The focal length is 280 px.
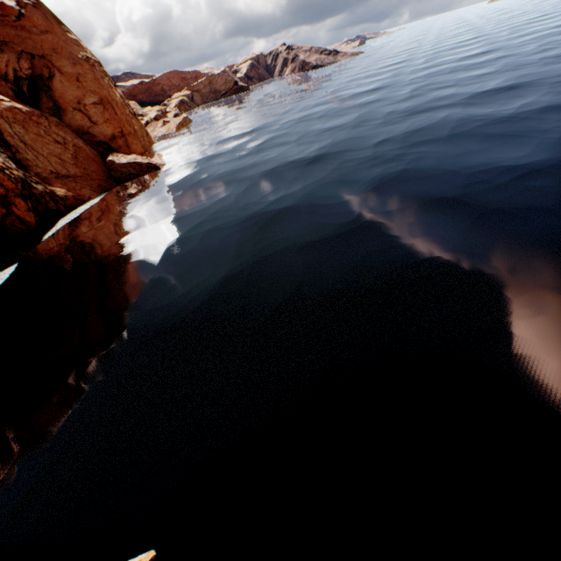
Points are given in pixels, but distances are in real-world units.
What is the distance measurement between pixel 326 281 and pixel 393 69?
6202cm

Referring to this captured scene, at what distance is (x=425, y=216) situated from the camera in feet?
41.5

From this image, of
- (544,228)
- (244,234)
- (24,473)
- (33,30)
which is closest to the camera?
(24,473)

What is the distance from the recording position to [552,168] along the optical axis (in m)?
13.3

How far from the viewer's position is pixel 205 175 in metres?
26.4

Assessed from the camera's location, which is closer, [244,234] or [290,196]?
[244,234]

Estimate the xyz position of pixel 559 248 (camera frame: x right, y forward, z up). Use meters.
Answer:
(9.27, 9.31, 1.06)

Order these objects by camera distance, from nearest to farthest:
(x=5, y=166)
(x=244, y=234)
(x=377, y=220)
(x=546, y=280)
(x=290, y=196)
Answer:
(x=546, y=280) < (x=377, y=220) < (x=244, y=234) < (x=290, y=196) < (x=5, y=166)

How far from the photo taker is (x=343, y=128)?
28.2 meters

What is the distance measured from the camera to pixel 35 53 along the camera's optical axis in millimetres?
31750

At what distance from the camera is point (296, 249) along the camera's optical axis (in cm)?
1305

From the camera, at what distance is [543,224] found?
10422 mm

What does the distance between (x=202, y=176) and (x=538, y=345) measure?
26.3 m

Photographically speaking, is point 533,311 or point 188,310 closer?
point 533,311

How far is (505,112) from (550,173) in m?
11.4

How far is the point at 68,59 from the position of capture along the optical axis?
113 feet

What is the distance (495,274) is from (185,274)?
12.4m

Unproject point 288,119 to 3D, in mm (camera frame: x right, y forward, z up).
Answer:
(1146, 38594, 22131)

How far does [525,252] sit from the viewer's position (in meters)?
9.52

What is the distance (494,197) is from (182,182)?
78.5ft

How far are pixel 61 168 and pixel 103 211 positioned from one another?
8647 millimetres

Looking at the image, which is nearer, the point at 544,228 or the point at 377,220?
the point at 544,228

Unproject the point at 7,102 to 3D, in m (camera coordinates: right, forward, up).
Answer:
(-25.77, 26.47, 16.83)
